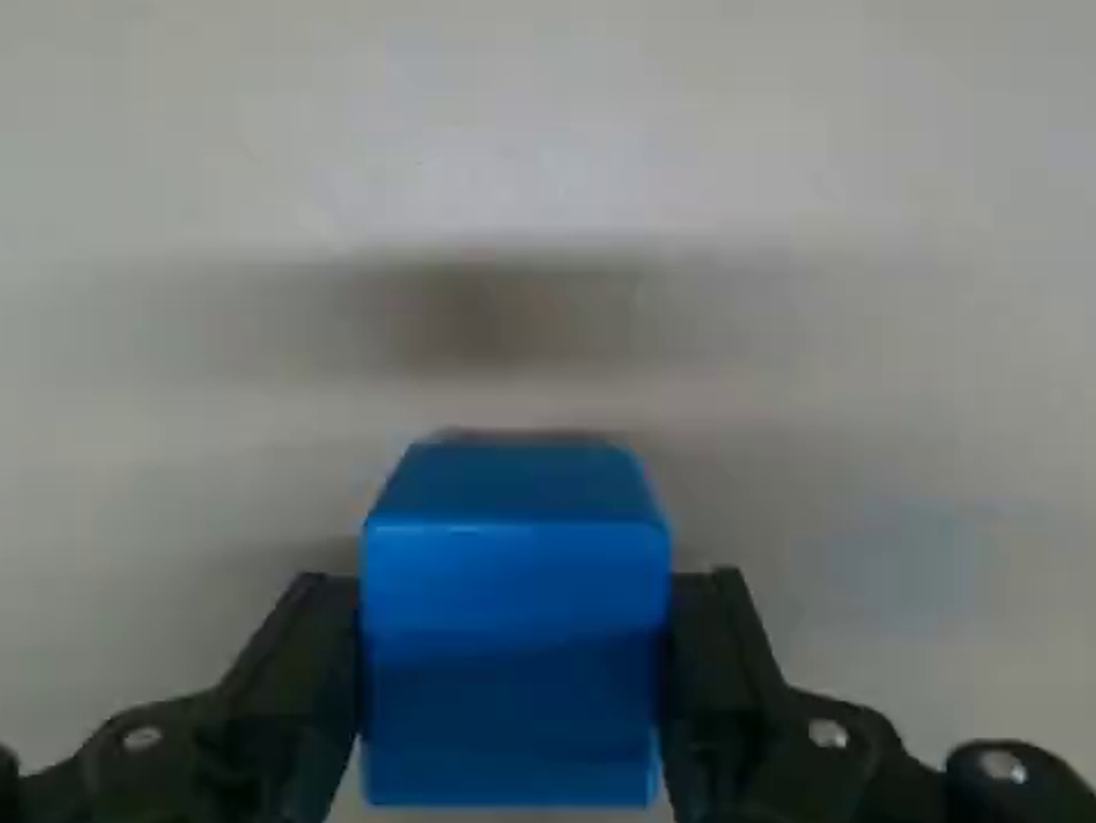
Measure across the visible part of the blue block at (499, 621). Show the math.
Actual size ≈ 4.3 cm
Endpoints: (361, 621), (662, 621)
Apparent size = 662 - 361 = 301 px
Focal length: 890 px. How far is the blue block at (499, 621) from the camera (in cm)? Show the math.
Depth = focal length × actual size / apparent size = 890 × 4.3 / 301 = 12.7 cm
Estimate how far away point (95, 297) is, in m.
0.202
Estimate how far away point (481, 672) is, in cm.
12.8
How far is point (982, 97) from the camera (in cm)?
21.0
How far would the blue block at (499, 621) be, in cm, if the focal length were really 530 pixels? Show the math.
Depth = focal length × actual size / apparent size = 530 × 4.3 / 301 = 7.6 cm
